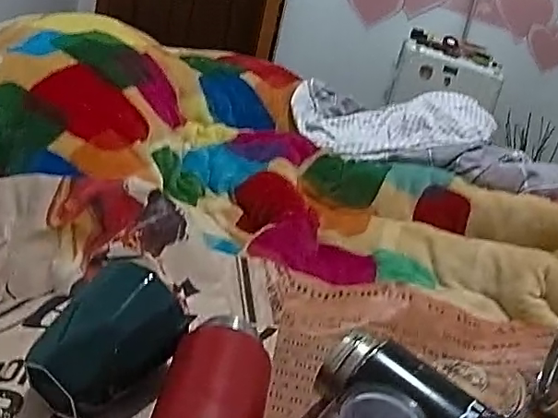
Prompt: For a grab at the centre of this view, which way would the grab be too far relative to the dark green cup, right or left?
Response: Right.

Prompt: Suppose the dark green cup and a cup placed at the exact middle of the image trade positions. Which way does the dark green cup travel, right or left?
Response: Right.

